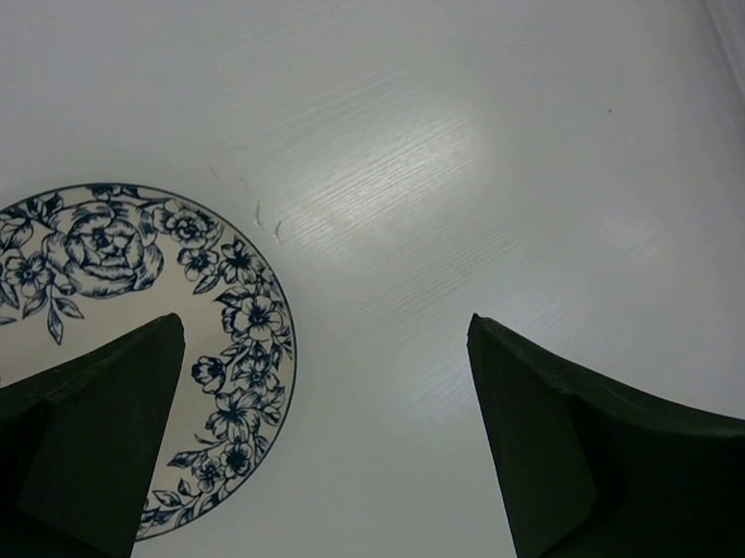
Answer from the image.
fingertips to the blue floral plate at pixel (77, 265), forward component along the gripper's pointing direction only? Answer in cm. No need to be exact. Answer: approximately 11 cm
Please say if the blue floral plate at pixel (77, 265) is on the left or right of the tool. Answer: left
